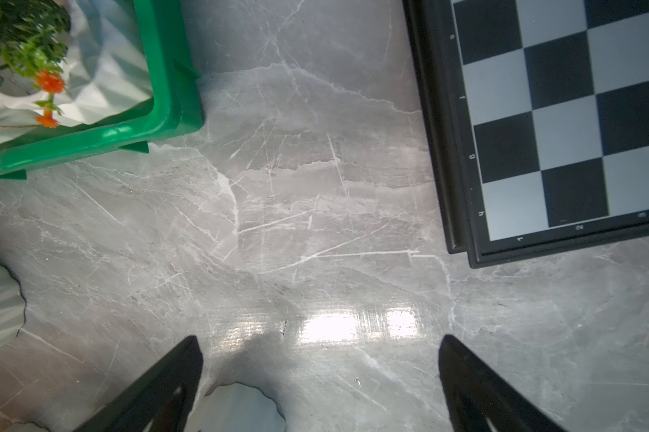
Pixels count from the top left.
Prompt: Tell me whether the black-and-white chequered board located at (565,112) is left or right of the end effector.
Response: Right.

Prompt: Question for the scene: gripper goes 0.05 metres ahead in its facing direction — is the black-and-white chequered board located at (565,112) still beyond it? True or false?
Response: True.

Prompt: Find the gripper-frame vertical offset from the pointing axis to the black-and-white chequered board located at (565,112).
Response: 0.072 metres up.

